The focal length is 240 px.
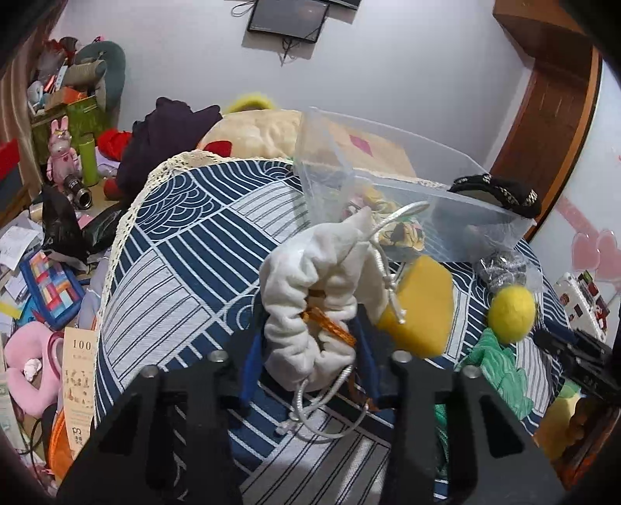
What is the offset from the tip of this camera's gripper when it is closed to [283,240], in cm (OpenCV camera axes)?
(-2.1, -4.3, 5.3)

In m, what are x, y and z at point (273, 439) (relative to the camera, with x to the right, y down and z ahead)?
(-0.018, 0.092, 0.089)

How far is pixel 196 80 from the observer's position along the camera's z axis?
1016 mm

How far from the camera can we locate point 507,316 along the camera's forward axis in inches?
5.25

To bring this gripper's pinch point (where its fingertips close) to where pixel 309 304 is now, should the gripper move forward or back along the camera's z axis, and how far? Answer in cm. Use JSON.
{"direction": "back", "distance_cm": 3.9}

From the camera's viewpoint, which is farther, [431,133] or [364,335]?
[431,133]

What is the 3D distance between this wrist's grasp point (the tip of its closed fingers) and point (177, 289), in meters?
0.084

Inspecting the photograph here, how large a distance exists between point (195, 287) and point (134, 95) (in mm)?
1632

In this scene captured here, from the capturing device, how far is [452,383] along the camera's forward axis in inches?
2.44

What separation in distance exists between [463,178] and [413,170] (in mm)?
109

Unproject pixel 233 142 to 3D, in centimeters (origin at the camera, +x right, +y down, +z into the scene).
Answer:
(-18.9, -26.6, 51.7)

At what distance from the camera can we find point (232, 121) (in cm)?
57.7

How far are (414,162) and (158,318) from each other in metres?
0.337

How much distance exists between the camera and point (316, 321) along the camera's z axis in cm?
9.0

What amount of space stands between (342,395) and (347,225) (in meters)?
0.091

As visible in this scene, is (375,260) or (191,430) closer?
(191,430)

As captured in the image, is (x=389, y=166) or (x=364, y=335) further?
(x=389, y=166)

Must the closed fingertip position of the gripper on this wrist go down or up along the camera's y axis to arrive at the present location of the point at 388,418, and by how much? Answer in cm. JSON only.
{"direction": "down", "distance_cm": 5.9}

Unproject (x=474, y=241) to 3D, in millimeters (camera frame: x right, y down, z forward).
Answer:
(149, -9, 181)

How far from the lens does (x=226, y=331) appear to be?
0.407 ft

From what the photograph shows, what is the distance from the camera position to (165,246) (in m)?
0.151

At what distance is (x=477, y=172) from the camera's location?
10.52 inches

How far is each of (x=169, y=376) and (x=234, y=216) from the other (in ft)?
0.479

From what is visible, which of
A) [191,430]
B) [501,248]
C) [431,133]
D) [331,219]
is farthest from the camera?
[431,133]

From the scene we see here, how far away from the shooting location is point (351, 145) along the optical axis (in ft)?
0.871

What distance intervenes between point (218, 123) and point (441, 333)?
0.677m

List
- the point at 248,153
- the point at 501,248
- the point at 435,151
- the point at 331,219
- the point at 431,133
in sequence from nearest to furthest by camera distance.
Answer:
the point at 331,219 < the point at 501,248 < the point at 435,151 < the point at 248,153 < the point at 431,133
